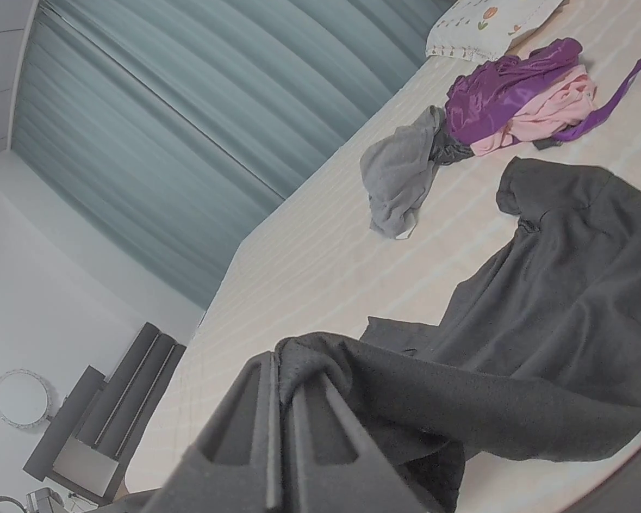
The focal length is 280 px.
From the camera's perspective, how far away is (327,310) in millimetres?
588

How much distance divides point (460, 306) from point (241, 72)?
65.28 inches

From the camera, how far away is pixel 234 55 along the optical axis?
1.319 metres

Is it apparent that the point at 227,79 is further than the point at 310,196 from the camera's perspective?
Yes

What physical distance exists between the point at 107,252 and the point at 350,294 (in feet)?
8.934

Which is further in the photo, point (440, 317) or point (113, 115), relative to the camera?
point (113, 115)

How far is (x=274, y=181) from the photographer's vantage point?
1836 mm

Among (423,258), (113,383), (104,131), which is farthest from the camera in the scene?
(113,383)

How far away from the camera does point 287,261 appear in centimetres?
94.3

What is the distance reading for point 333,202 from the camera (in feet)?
3.142

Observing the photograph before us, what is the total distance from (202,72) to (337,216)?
4.418ft

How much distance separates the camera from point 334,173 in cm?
116.1

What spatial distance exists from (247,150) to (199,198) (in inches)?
22.43

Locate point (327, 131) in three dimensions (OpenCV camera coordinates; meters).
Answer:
(0.054, -0.745, 1.603)

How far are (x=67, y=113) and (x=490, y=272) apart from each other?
9.122 ft

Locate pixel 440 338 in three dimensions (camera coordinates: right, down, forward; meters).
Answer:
(0.142, 0.098, 0.327)

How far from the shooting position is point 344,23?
1.205 meters

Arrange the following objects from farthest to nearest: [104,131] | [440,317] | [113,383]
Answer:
[113,383]
[104,131]
[440,317]

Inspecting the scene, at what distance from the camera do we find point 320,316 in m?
0.598

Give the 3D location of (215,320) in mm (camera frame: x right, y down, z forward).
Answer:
(-433, 278, 1136)

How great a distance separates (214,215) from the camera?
2.043m

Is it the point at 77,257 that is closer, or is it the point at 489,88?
the point at 489,88

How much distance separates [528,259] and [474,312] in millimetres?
85
